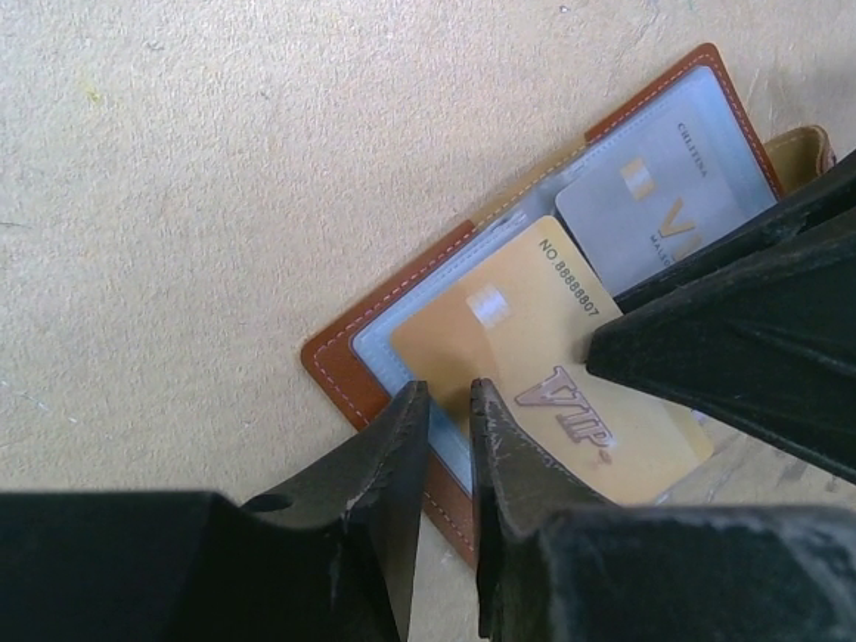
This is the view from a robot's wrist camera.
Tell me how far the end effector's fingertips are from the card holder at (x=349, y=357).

approx. 27 millimetres

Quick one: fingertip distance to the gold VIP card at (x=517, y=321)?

approx. 26 millimetres

